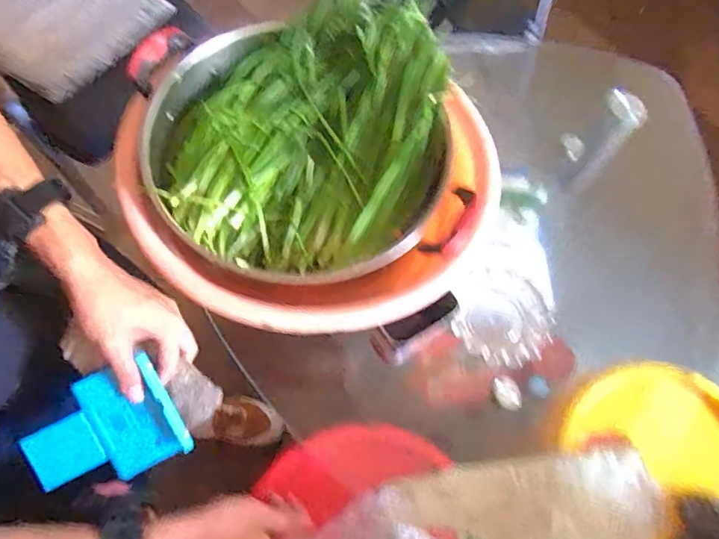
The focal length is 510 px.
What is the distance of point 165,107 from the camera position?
1.963 ft

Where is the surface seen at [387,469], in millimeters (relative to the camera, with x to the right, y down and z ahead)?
(33, 234, 590)

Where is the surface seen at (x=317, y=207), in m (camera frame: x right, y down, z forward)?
(-0.048, -0.071, 0.584)

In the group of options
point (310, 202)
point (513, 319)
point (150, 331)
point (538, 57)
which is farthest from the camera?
point (538, 57)

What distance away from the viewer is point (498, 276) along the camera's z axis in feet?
2.22

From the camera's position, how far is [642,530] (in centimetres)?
60.4

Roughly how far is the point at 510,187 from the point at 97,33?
3.167 ft

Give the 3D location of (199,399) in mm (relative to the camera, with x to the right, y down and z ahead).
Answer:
(-152, 124, 480)

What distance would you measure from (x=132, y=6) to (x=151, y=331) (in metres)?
1.06

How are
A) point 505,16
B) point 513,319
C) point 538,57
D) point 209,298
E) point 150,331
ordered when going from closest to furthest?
1. point 150,331
2. point 209,298
3. point 513,319
4. point 538,57
5. point 505,16

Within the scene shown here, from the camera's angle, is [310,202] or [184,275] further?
[310,202]

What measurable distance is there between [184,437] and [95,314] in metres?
0.13

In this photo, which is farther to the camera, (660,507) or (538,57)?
(538,57)

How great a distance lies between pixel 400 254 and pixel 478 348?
0.18 m

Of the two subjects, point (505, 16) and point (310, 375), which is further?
point (505, 16)

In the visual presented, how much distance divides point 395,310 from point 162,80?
0.38 meters

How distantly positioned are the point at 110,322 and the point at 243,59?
37.2 centimetres

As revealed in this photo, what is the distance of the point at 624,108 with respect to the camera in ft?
2.68

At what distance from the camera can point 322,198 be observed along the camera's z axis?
588 millimetres

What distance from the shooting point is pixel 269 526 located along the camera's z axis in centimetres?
48.7

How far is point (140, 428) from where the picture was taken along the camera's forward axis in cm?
45.6

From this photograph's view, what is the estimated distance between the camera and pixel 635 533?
1.969 feet

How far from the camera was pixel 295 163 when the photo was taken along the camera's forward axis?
0.60 metres
